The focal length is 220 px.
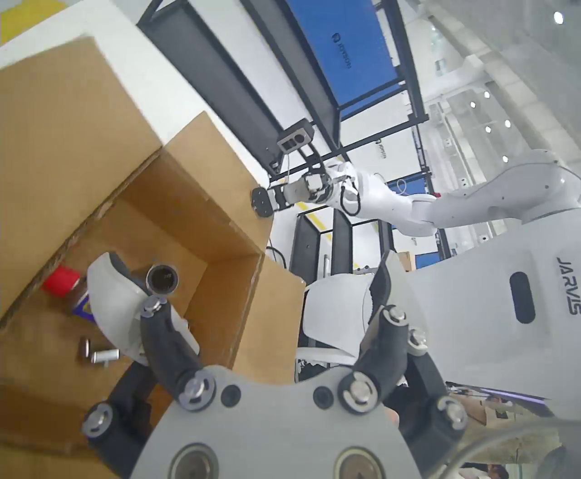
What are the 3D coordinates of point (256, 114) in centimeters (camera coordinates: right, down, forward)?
(-11.2, -67.2, 111.5)

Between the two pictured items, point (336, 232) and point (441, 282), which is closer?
point (441, 282)

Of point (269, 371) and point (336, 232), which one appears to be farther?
point (336, 232)

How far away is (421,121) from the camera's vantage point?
0.778m

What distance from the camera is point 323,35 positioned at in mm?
2182

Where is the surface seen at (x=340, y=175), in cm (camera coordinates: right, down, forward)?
(13.6, -14.6, 46.7)

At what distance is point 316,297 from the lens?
23.89 inches

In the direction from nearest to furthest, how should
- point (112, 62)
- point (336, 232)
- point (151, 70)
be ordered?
point (112, 62) → point (151, 70) → point (336, 232)

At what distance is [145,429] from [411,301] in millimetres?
110

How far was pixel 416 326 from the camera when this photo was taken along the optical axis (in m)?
0.081

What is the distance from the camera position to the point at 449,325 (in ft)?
1.149

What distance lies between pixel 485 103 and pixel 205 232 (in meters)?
5.659

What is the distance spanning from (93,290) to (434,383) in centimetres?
12.1

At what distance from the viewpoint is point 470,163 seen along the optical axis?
137.88 inches

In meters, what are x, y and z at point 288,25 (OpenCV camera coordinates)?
(0.038, -0.804, 0.755)

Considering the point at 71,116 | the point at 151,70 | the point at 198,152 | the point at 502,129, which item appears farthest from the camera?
the point at 502,129

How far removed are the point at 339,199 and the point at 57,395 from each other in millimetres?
560

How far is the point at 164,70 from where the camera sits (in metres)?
0.469

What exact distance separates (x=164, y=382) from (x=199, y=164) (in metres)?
0.292

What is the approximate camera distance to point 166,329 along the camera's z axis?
0.235ft

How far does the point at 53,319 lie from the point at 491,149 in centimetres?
543.0

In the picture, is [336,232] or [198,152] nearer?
[198,152]

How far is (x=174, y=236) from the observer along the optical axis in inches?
16.20
